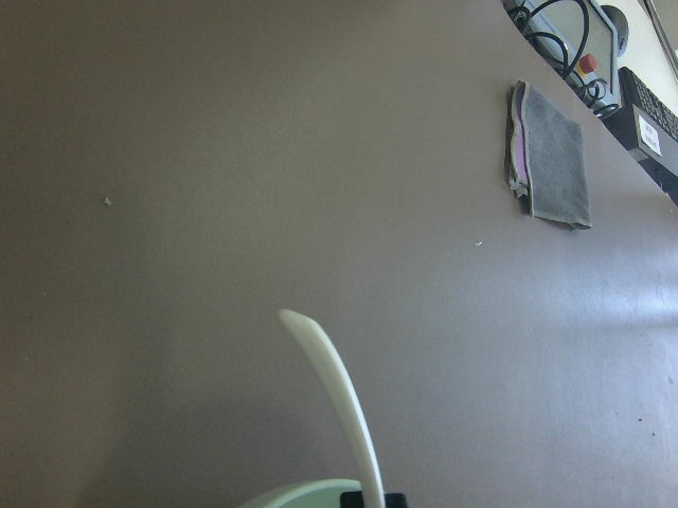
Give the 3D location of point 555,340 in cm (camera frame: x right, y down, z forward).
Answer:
(19.5, 7.5, 44.4)

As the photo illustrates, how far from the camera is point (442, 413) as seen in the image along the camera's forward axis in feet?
1.099

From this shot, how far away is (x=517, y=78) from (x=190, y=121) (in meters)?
0.364

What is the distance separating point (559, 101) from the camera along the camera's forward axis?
1.790 feet

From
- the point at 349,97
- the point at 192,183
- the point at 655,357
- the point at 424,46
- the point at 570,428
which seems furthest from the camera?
the point at 655,357

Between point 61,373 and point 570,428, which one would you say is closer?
point 61,373

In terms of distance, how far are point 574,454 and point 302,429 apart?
289mm

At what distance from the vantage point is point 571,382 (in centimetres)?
44.9

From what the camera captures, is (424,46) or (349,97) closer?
(349,97)

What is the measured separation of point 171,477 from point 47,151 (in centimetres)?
15.3

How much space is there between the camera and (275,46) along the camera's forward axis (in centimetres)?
30.4

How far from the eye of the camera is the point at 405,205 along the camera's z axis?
0.352 m

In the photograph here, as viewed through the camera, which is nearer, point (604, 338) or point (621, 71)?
point (604, 338)

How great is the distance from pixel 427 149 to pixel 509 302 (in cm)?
14.4

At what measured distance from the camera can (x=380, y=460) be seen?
0.294 metres

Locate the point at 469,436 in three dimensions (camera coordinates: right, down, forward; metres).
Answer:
(0.092, 0.127, 0.348)

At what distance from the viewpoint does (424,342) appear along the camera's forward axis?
1.105 feet

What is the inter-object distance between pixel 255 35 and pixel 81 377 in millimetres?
213

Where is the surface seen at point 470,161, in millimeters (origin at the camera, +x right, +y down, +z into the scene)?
(110, -80, 414)

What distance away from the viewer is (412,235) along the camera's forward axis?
350 millimetres

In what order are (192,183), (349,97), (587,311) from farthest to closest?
(587,311) > (349,97) > (192,183)

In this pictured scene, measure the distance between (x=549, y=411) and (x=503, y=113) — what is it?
0.888 ft

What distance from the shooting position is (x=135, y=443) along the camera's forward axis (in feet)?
0.694
